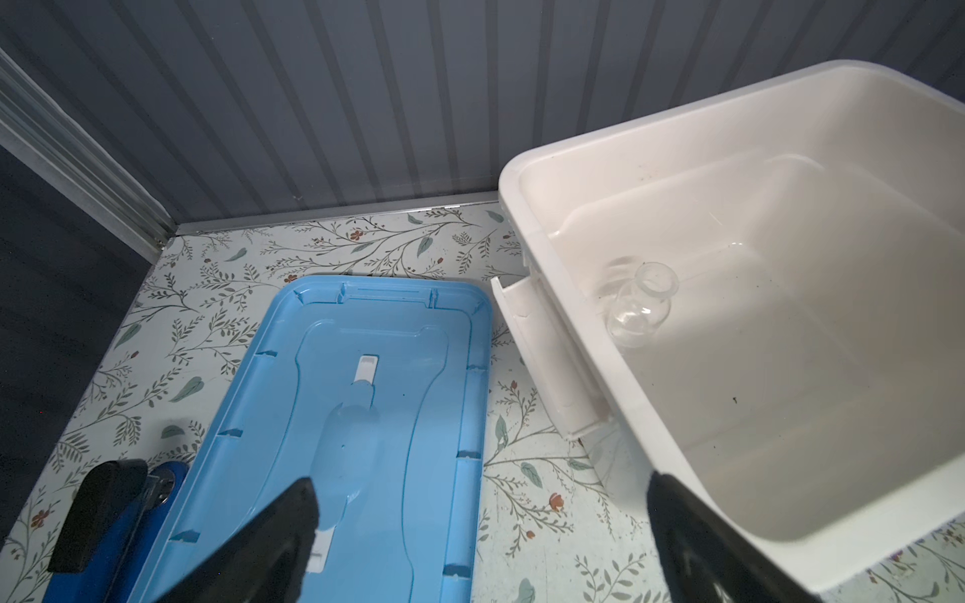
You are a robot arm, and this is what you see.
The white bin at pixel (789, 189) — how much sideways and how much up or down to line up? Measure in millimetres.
It needs 300mm right and 32mm up.
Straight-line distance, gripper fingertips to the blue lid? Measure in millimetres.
It's 235mm.
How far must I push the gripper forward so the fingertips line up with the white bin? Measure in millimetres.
About 273mm.
